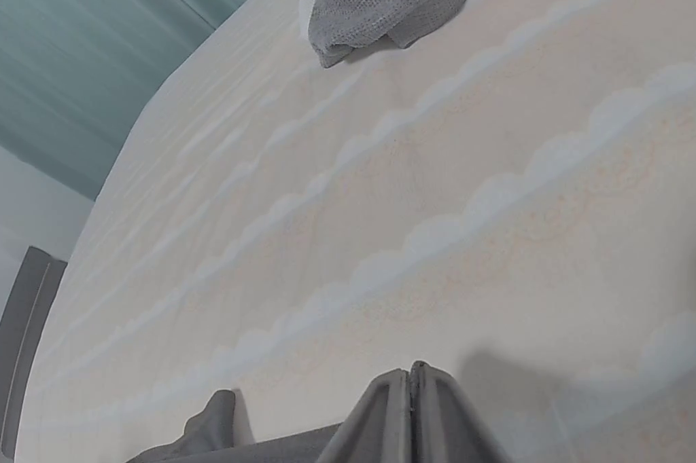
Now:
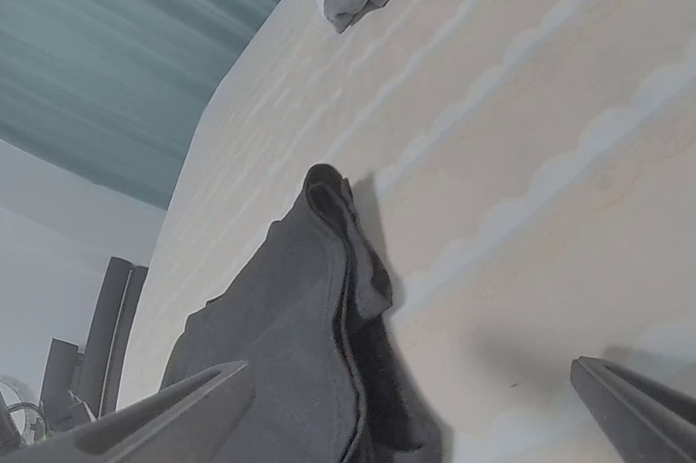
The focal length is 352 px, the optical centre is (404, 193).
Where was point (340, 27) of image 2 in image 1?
[329, 61]
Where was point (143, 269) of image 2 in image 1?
[61, 264]
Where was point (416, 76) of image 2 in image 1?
[502, 241]
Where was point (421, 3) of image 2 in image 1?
[491, 69]
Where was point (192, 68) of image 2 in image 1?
[145, 53]
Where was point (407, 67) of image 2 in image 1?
[476, 206]
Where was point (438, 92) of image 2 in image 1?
[565, 315]
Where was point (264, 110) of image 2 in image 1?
[206, 149]
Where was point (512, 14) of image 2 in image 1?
out of view
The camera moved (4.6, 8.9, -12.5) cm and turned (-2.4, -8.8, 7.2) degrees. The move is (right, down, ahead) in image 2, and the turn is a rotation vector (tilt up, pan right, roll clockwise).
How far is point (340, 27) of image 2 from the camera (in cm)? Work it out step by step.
In image 1: (329, 61)
Lens distortion: too large to triangulate
Depth ≈ 39.9 cm
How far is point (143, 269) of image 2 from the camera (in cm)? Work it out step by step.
In image 1: (61, 264)
Lens distortion: too large to triangulate
Depth ≈ 204.7 cm
